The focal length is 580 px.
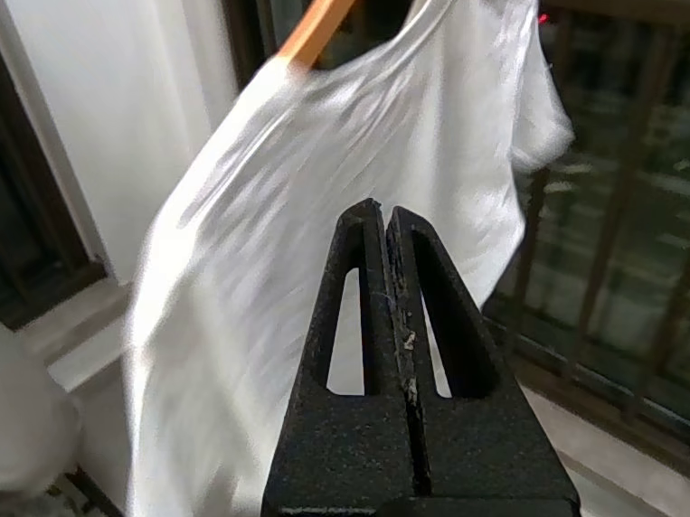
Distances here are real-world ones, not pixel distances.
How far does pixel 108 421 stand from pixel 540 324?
45.72 inches

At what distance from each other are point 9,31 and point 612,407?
1.421 metres

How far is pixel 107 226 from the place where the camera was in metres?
1.511

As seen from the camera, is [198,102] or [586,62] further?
[198,102]

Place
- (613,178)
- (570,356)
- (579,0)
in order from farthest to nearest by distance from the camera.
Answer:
1. (570,356)
2. (613,178)
3. (579,0)

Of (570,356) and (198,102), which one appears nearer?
(570,356)

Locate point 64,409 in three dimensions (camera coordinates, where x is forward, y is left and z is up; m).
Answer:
(0.963, 0.459, -0.248)

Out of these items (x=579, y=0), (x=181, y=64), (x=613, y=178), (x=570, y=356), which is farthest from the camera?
(x=181, y=64)

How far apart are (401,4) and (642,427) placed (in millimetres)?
886

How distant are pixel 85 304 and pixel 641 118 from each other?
4.486ft

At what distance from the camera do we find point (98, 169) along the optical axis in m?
1.424

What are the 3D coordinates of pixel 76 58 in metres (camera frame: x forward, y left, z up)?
(1.276, 0.594, 0.444)

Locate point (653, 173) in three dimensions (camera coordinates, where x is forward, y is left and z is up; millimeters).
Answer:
(835, -439, 122)

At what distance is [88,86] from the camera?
131.8 centimetres

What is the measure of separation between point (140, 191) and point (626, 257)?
1163mm

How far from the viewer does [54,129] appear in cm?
131.8

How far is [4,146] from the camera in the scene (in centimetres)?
134.5

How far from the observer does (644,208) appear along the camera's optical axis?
2.877 ft

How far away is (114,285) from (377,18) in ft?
3.377

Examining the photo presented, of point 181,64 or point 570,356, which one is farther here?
point 181,64

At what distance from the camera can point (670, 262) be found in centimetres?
89.7

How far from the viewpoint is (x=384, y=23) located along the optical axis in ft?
3.320

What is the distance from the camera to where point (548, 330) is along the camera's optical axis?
1172 millimetres
